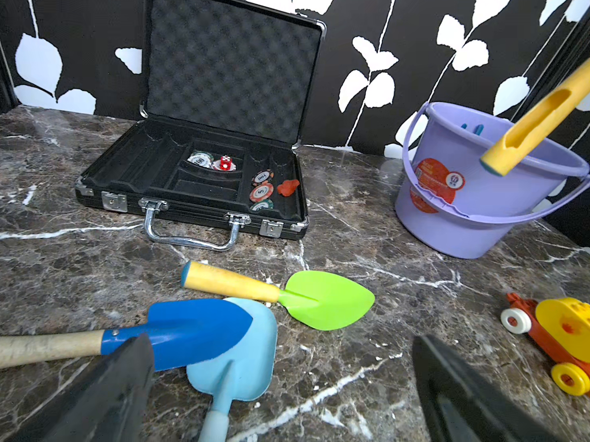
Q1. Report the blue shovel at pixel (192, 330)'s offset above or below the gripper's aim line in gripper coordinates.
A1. 121 millimetres down

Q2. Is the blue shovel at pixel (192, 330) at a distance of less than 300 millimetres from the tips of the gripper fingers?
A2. yes

